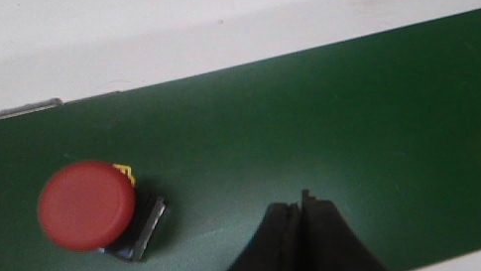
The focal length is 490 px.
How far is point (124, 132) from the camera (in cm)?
28.4
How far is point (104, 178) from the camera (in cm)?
21.5
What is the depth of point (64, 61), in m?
0.36
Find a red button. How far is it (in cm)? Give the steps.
Position in the image: (86, 200)
Edges: (86, 161), (86, 249)
Span in the image = 249 − 161 = 88 px
Real span ≈ 3.8 cm
Distance from the camera = focal length × real span / span in the image = 490 × 3.8 / 88 = 21.2 cm
